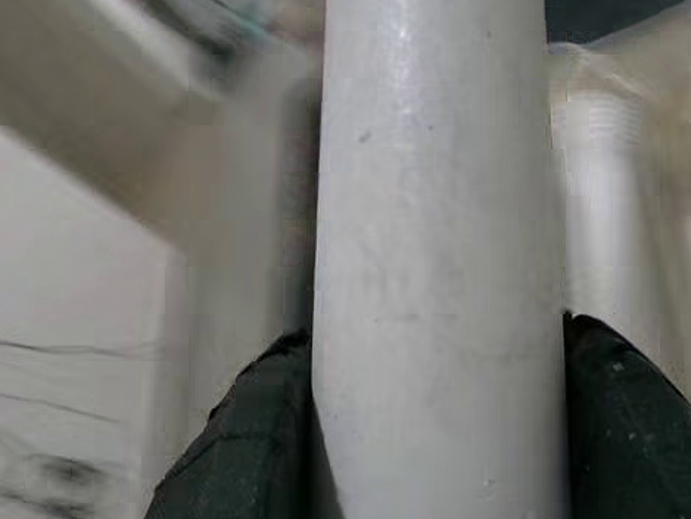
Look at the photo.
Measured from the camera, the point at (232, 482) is 6 cm away.
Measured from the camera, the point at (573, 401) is 8 cm away.
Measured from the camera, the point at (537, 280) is 8 cm away.
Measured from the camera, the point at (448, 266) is 7 cm away.
